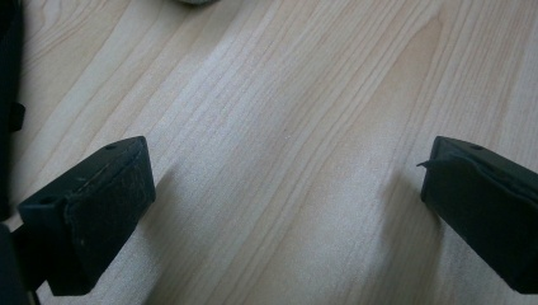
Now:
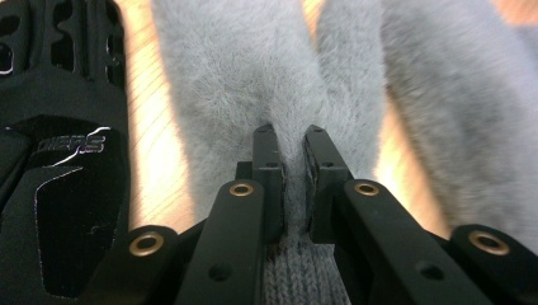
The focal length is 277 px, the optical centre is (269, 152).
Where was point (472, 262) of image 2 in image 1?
on the gripper
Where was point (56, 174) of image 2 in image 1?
out of view
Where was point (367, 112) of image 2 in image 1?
out of view
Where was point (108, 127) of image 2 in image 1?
out of view
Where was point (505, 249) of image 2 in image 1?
on the gripper
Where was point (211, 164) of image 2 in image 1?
out of view
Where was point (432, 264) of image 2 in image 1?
on the gripper
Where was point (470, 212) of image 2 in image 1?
out of view
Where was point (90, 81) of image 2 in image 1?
out of view
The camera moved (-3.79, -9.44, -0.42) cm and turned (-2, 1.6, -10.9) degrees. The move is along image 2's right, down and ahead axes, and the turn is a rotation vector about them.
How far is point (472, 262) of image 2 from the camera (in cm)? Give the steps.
In image 1: it moves with the camera, so can't triangulate
Depth by eye ≈ 5.4 cm
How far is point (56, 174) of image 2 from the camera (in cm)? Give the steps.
In image 1: out of view, so can't triangulate
Depth by eye ≈ 10.7 cm
